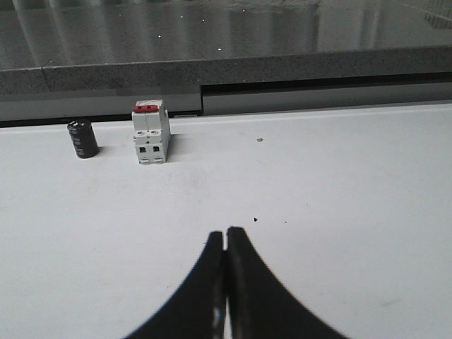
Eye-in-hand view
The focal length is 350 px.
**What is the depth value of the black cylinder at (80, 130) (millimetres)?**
Its depth is about 457 mm.

